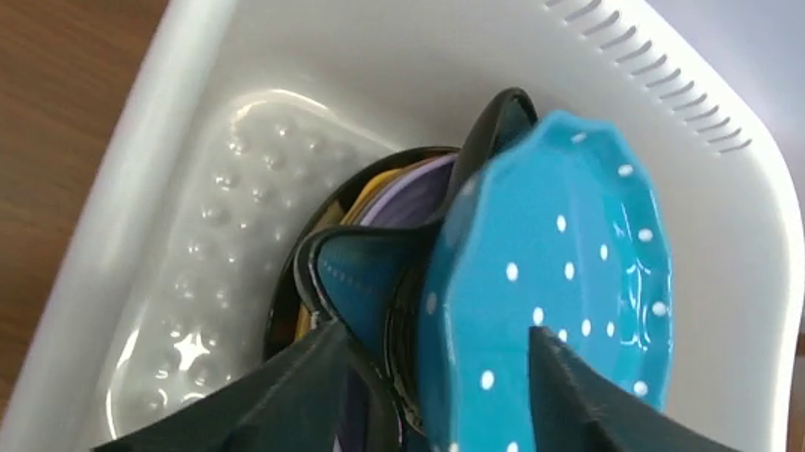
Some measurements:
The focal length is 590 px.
lateral move to align with the plastic bin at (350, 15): 4.0 cm left
lateral move to align with the blue dotted plate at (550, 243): 4.1 cm right
the blue dotted plate approach depth from the gripper tips: 7.3 cm
